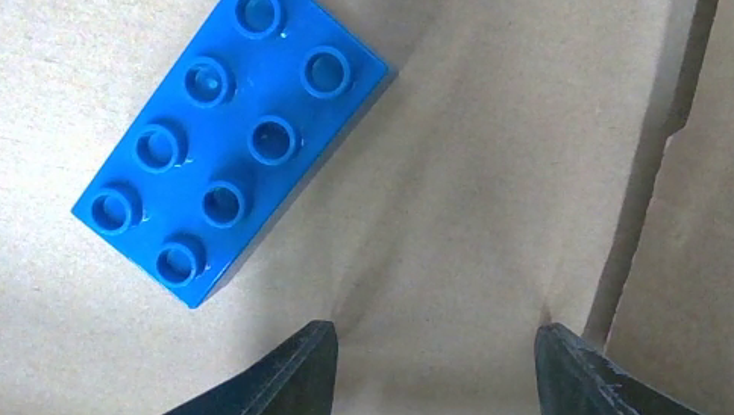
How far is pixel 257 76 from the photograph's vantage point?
13.3cm

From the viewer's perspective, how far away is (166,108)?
0.136 m

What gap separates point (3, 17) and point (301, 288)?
8.8 cm

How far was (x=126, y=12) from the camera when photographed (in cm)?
15.0

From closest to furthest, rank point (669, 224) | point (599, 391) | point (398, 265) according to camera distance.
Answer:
1. point (599, 391)
2. point (669, 224)
3. point (398, 265)

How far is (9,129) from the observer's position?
16.0cm

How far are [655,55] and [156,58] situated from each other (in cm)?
10.7

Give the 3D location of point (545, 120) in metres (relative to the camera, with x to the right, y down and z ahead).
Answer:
(0.039, -0.019, 0.140)

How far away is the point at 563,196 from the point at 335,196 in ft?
0.167

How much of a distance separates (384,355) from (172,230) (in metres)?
0.056

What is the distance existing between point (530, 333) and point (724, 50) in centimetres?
7.3

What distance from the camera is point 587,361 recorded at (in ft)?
0.362

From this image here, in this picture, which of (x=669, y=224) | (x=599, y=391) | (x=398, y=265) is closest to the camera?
(x=599, y=391)

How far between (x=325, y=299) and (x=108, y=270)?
0.052m

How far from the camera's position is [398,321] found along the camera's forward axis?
0.153 m

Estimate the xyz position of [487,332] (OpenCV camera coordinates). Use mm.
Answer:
(28, 29, 150)

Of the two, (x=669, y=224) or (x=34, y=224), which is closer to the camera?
(x=669, y=224)

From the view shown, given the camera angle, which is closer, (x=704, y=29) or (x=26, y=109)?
(x=704, y=29)

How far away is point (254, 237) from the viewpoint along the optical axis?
140 mm

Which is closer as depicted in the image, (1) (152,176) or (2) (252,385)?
(2) (252,385)

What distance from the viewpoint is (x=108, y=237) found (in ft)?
0.457

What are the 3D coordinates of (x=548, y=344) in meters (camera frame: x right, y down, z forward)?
(0.038, 0.029, 0.132)

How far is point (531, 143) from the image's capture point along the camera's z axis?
141mm
